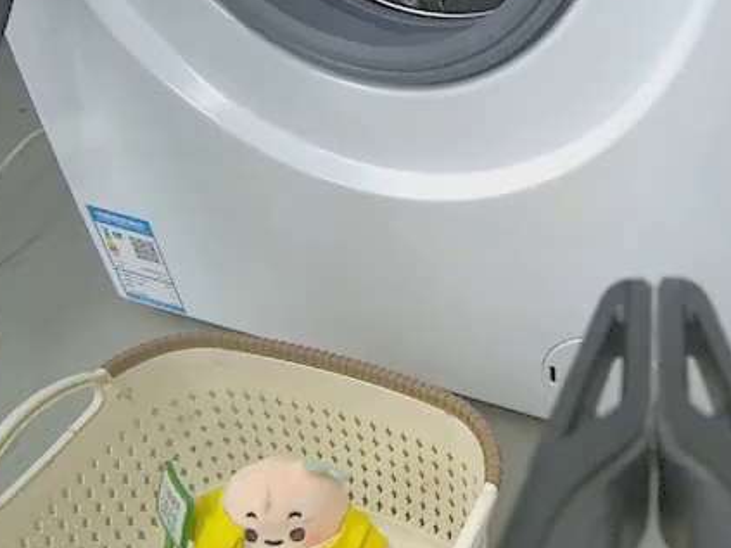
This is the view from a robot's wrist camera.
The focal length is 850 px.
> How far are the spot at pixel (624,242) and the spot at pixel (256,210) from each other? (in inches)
Around 12.1 in, point to point.
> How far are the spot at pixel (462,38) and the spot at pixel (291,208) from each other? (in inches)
Around 8.6 in, point to point.
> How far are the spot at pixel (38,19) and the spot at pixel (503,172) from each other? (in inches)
Around 14.5 in, point to point.
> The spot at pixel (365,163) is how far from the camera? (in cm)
Looks like 64.6 cm.
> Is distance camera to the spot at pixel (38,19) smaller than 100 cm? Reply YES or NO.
YES
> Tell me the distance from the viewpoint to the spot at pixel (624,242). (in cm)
Roughly 54.2 cm from the viewpoint.
